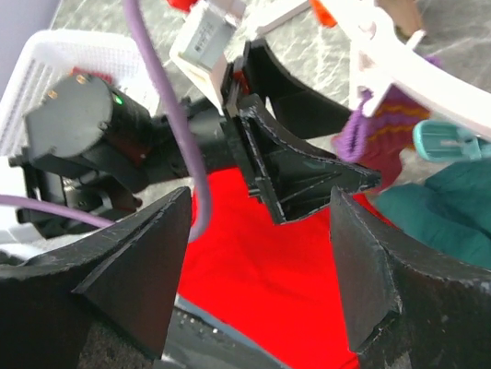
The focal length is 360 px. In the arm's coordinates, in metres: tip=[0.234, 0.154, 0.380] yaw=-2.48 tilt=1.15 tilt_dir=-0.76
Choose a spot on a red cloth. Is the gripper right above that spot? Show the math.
Red cloth: at (263, 276)
Where the gripper would land: (354, 230)
Gap right in the picture ~ -0.114 m
Gap up in the picture ~ -0.058 m
Picture right, in the arm's axes = (cos(yaw), sin(yaw)) = (cos(-2.48), sin(-2.48)) = (-0.789, -0.614)
Picture up, in the arm's axes = (-sin(yaw), cos(yaw)) = (0.614, -0.789)
Move = gap right * picture right + gap up * picture up = -0.114 * (-0.789, -0.614) + (-0.058) * (0.614, -0.789) = (0.054, 0.116) m
Target = tip + move = (0.234, 0.154) + (0.054, 0.116) = (0.288, 0.270) m
Distance to move = sqrt(0.054**2 + 0.116**2) = 0.128 m
Lined up (within 0.02 m)? 0.128 >= 0.02, so no
